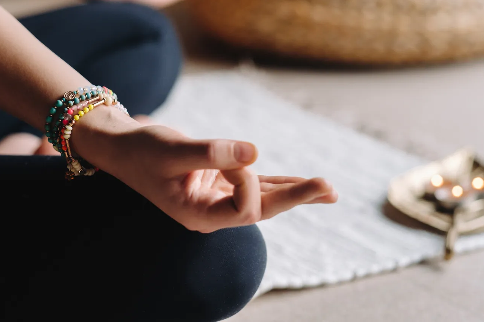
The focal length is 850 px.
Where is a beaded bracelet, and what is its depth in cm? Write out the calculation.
Pixel: (72, 115)
Edges: (65, 176), (92, 85)
Size in the image = √((92 − 65)² + (176 − 85)²) = 95 px
True size ≈ 6.3 cm
Depth = focal length × true size ÷ size in the image = 850 × 6.3 ÷ 95 = 56.4 cm
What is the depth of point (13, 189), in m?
0.580
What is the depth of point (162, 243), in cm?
56.1
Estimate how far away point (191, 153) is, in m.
0.486
